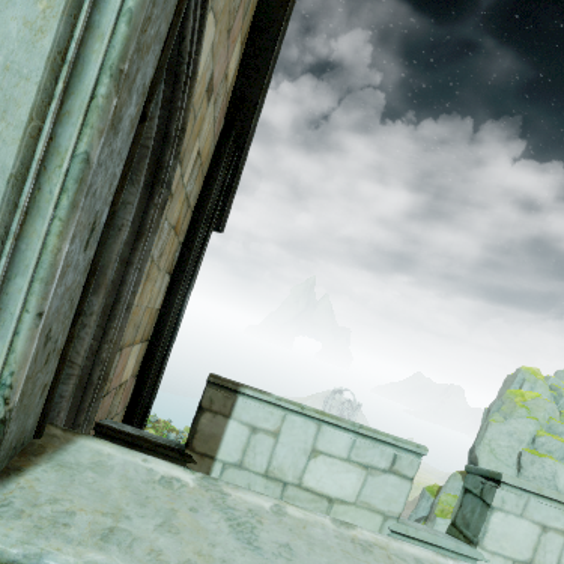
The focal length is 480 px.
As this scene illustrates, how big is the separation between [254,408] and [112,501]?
10.6 feet

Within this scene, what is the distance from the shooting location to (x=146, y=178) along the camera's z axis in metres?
3.75

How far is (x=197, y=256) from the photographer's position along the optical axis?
260 inches

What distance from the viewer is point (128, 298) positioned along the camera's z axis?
12.6ft

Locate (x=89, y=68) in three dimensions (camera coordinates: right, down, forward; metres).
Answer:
(-0.49, -0.52, 1.22)

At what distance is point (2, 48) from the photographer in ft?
3.58

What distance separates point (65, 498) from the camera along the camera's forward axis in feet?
4.15

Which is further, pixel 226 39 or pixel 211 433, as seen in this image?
pixel 226 39

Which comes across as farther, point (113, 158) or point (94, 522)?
point (113, 158)

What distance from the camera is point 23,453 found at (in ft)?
4.56

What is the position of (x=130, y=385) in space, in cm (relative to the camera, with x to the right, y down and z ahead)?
(-196, 135, 589)

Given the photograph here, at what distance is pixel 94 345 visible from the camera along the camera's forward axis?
3.66m

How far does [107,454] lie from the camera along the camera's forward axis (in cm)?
156

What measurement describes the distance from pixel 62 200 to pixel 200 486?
1.04m

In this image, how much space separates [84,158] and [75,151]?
0.04m

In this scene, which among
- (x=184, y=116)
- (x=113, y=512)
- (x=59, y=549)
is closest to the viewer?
(x=59, y=549)

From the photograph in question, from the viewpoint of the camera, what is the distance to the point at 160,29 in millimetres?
1540

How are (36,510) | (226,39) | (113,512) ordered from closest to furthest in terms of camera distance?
(36,510) < (113,512) < (226,39)

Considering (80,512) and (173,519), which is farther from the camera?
(173,519)

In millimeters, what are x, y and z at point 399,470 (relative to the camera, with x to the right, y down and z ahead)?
(1119, 1845, 4650)

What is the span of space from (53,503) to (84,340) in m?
2.50

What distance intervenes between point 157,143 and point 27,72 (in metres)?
2.68

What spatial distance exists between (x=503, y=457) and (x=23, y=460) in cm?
4548
